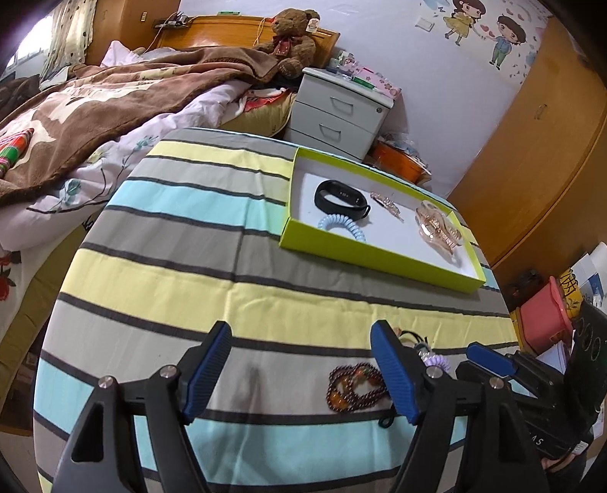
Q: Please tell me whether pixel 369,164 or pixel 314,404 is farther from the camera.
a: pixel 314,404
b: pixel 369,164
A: b: pixel 369,164
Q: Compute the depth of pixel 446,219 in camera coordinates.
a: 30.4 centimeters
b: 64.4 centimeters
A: a: 30.4 centimeters
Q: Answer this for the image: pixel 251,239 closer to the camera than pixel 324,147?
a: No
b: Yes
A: b: Yes
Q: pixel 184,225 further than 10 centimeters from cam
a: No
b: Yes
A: b: Yes
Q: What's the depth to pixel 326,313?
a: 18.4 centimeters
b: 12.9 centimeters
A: a: 18.4 centimeters
